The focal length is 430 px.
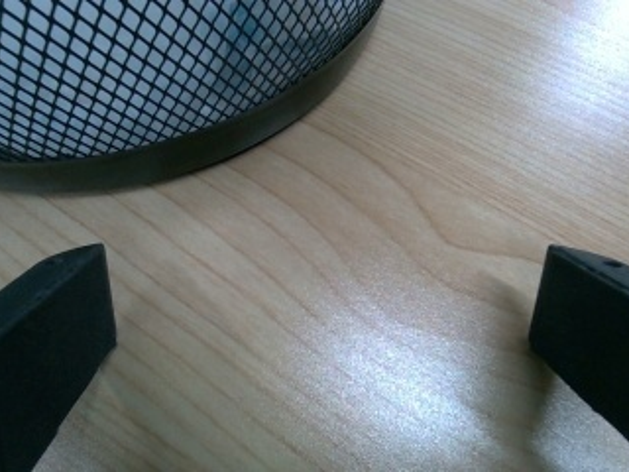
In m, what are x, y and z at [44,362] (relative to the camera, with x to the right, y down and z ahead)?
(-0.041, 0.019, 0.062)

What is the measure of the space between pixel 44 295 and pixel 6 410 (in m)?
0.017

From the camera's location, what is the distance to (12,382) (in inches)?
2.18

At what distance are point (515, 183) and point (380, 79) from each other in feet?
0.168

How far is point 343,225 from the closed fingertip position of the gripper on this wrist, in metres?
0.012

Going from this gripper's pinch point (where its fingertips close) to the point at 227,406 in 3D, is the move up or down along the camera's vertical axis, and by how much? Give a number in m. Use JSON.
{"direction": "down", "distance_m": 0.031}

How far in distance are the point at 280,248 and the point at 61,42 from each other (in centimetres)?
6.4

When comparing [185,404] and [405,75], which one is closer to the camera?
[185,404]

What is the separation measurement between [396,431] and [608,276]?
5.1 centimetres

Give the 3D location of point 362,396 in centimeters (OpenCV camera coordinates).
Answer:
(1.0, 3.5, 9.6)

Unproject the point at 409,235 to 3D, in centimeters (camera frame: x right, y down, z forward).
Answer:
(2.4, 0.0, 11.3)

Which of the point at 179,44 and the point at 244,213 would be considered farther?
the point at 244,213

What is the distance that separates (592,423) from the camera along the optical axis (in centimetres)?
9.7

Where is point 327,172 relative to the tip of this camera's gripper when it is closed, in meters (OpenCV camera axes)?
(0.003, -0.024, 0.007)

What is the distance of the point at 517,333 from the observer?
10.4 cm

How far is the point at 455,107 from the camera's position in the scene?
13.3 centimetres

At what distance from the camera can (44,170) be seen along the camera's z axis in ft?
0.322

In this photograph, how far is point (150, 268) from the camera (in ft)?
0.343

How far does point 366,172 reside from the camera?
0.396 ft

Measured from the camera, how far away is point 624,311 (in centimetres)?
6.9

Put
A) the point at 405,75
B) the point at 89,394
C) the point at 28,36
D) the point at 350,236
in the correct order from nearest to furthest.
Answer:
1. the point at 28,36
2. the point at 89,394
3. the point at 350,236
4. the point at 405,75

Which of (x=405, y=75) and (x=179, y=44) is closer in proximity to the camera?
(x=179, y=44)

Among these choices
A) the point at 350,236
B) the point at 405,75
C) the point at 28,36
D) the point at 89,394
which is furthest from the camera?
the point at 405,75

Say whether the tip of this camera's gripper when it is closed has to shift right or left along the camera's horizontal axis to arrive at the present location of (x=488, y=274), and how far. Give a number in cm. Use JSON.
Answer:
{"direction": "right", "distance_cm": 4.3}

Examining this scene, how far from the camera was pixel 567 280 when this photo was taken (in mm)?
79

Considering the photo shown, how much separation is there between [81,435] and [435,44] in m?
0.150

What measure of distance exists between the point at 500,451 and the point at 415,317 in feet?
0.106
